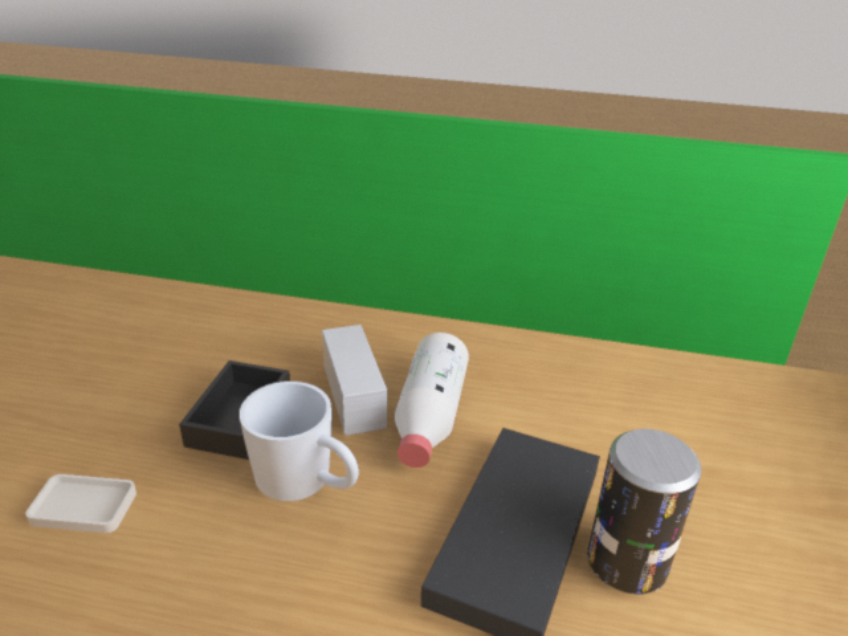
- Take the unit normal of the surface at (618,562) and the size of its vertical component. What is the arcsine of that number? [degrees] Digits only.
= 0
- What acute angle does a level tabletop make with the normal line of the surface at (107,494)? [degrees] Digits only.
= 90
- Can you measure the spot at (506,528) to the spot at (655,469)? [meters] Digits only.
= 0.139
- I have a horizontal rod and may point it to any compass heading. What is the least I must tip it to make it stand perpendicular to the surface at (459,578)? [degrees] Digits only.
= 90
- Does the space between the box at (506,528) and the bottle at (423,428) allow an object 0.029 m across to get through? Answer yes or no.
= Yes
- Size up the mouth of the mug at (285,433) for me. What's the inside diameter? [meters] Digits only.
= 0.071
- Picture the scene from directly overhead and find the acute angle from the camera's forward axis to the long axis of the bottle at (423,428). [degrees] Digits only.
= 10
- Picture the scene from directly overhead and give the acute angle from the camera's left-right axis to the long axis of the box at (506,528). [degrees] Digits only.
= 67
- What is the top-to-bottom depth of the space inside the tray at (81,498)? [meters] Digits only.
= 0.008
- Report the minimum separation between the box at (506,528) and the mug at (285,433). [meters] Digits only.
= 0.091
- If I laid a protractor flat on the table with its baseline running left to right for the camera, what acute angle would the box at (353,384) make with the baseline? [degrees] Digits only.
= 73
